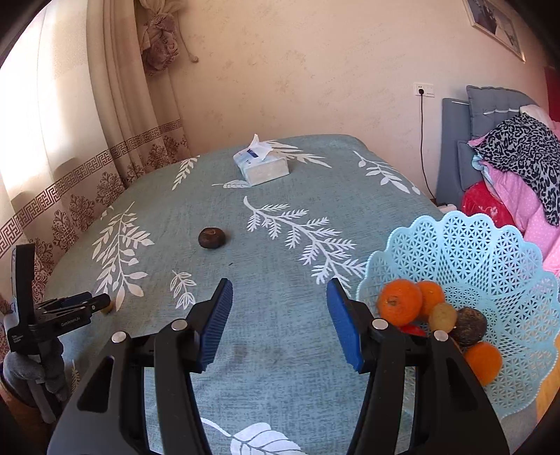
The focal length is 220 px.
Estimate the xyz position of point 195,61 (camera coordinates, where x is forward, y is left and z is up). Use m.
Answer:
(0.886, 0.471, 0.963)

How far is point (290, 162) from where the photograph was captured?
507 mm

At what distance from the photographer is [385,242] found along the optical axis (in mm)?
251

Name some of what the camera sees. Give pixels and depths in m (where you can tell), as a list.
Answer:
- grey headboard (451, 147): 1.020 m
- dark brown fruit (469, 325)
- small yellowish fruit (442, 316): 0.117 m
- pale blue openwork basket (490, 245)

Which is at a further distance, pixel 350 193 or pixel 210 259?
pixel 350 193

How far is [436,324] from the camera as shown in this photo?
0.388 ft

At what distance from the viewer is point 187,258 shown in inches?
11.77

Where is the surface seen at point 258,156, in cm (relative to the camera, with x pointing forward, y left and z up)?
(43.8, 4.0, 15.4)

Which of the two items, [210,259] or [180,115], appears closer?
[210,259]

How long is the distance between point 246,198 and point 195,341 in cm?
34.8

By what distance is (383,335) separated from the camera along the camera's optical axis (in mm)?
67

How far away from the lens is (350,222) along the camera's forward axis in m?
0.299

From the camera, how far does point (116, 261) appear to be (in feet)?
1.050

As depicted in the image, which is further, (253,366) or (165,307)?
(165,307)

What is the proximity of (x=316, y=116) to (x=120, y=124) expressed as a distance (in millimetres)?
1004

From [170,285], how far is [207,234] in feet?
0.301

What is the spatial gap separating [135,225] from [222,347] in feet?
1.221

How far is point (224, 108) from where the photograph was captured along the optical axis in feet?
3.517
